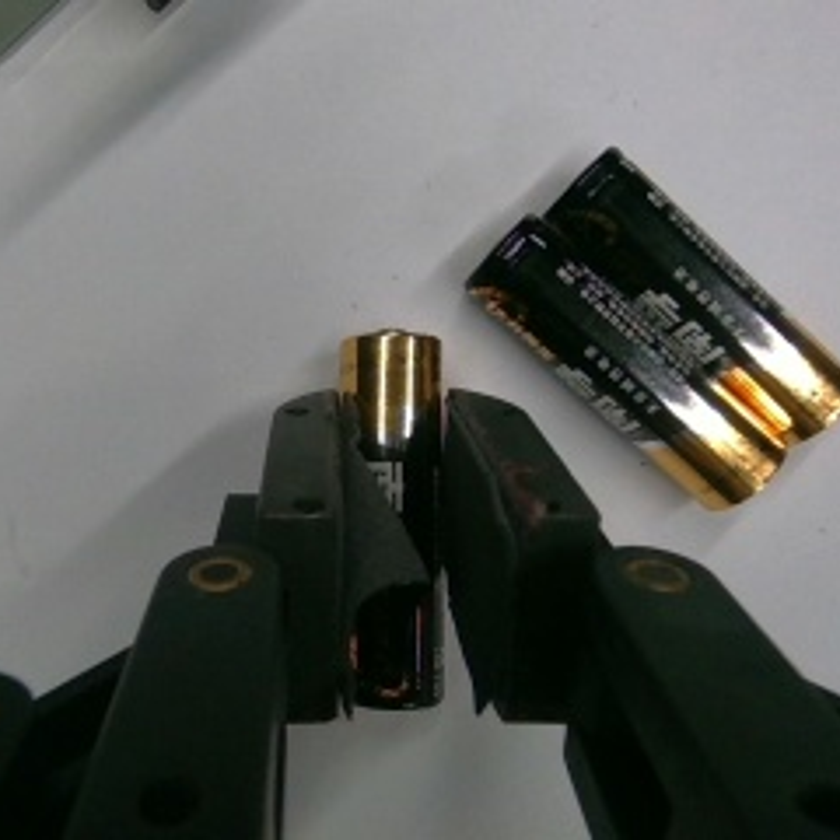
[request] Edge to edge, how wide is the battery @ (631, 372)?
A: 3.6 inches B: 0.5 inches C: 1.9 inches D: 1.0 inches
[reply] B
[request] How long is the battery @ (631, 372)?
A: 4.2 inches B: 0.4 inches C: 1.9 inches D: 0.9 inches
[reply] C
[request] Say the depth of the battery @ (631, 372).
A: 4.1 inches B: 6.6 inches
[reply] A
